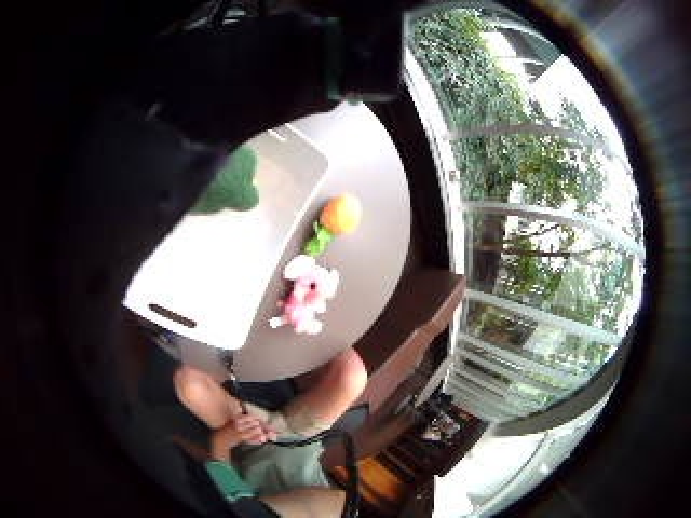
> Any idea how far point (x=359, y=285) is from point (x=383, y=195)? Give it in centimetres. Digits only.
31.0
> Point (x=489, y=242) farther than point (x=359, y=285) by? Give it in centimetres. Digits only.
84.3
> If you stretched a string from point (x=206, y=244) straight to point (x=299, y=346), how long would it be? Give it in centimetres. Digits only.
37.5
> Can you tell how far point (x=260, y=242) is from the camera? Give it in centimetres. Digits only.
30.6
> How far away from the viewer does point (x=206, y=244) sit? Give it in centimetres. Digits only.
25.0
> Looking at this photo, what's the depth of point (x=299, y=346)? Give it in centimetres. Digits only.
43.4
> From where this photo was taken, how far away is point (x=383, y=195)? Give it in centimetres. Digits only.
51.9
